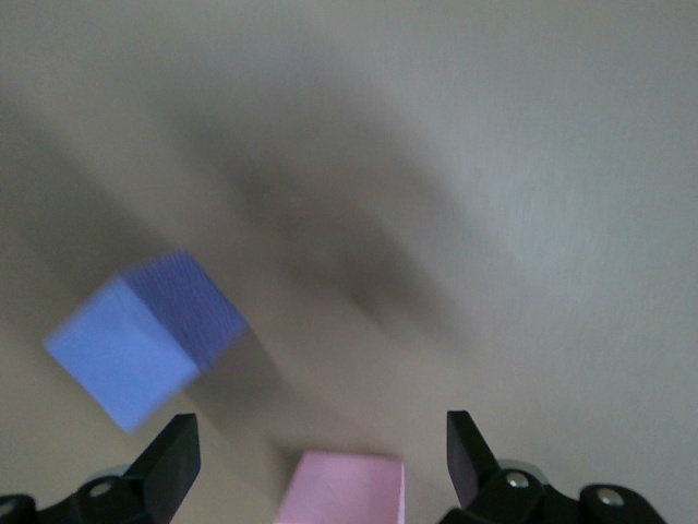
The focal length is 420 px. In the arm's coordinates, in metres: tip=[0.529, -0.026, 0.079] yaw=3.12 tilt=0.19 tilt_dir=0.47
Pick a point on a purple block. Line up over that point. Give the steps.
Purple block: pixel (148, 333)
Where the gripper would land: (355, 337)
Gap right in the picture ≈ -0.090 m
Gap up in the picture ≈ 0.019 m
Picture right, in the arm's axes = (cos(yaw), sin(yaw)) = (cos(3.12), sin(3.12)) = (-1.000, 0.022)
Picture up, in the arm's axes = (-sin(yaw), cos(yaw)) = (-0.022, -1.000)
Move = gap right × picture right + gap up × picture up = -0.090 × (-1.000, 0.022) + 0.019 × (-0.022, -1.000) = (0.090, -0.021) m
Target = tip + move = (0.529, -0.026) + (0.090, -0.021) = (0.619, -0.047) m
Distance to move = √(0.090² + (-0.021)²) = 0.092 m
Lined up to begin with (within 0.02 m)? 0.092 ≥ 0.02, so no
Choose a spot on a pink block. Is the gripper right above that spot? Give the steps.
Pink block: pixel (344, 491)
Where the gripper would land: (355, 337)
Gap right in the picture ≈ -0.003 m
Gap up in the picture ≈ -0.080 m
Picture right, in the arm's axes = (cos(yaw), sin(yaw)) = (cos(3.12), sin(3.12)) = (-1.000, 0.022)
Picture up, in the arm's axes = (-sin(yaw), cos(yaw)) = (-0.022, -1.000)
Move = gap right × picture right + gap up × picture up = -0.003 × (-1.000, 0.022) + (-0.080) × (-0.022, -1.000) = (0.005, 0.080) m
Target = tip + move = (0.529, -0.026) + (0.005, 0.080) = (0.534, 0.054) m
Distance to move = √(0.005² + 0.080²) = 0.080 m
Lined up (within 0.02 m)? 0.080 ≥ 0.02, so no
